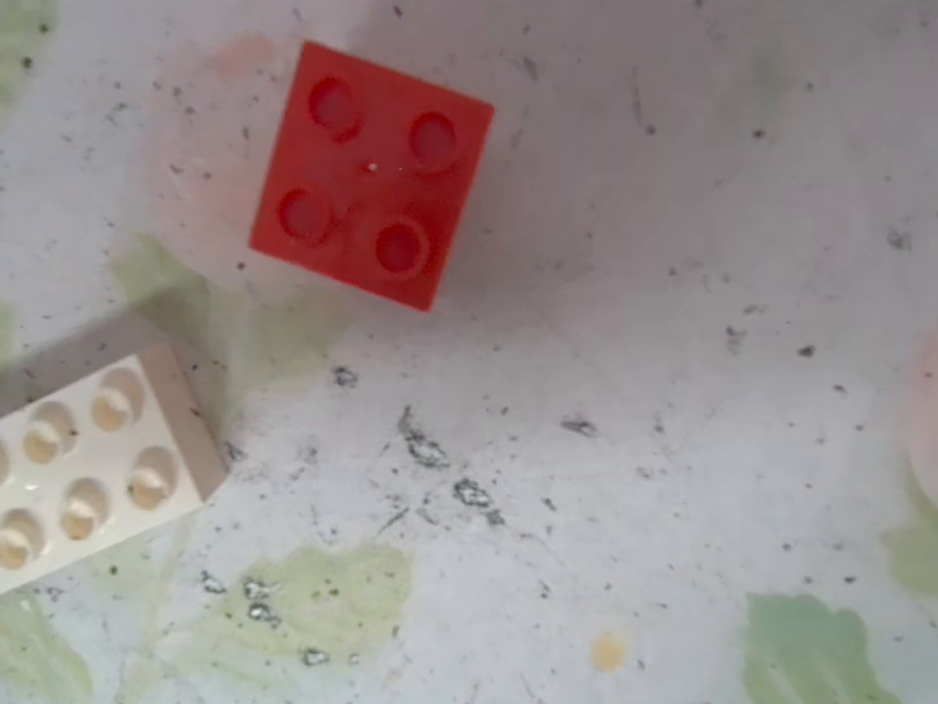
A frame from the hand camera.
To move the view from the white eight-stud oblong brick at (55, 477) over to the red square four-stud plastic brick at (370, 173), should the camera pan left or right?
right
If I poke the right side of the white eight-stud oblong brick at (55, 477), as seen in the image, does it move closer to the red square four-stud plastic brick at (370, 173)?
no
